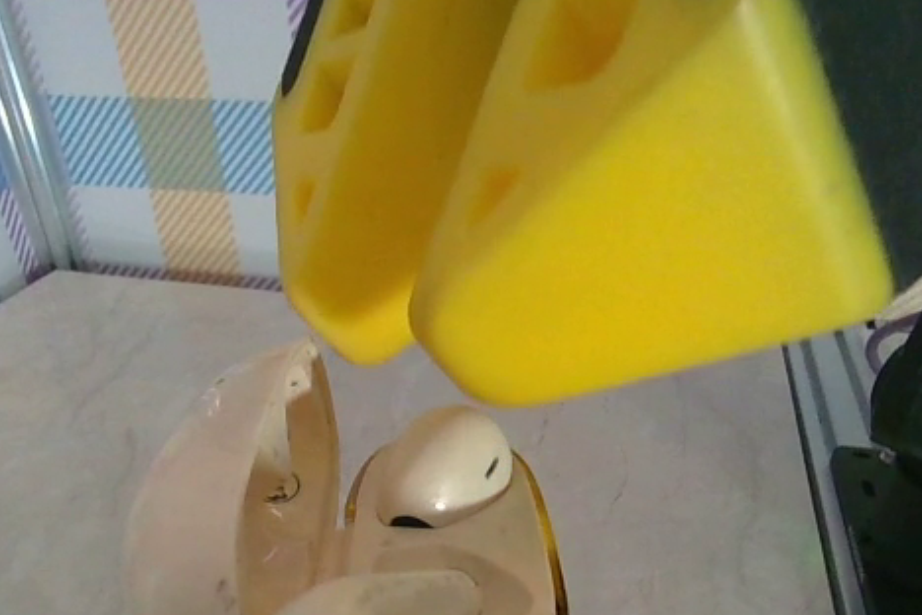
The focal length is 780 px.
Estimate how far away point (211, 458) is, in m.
0.067
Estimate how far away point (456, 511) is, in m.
0.083
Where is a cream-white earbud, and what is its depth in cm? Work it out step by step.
Pixel: (450, 466)
Edge pixels: (385, 467), (511, 467)
Size in the image = 511 − 385 = 126 px
Physical size ≈ 1.4 cm
Depth = focal length × physical size / size in the image = 780 × 1.4 / 126 = 8.7 cm
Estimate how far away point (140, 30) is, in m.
0.698
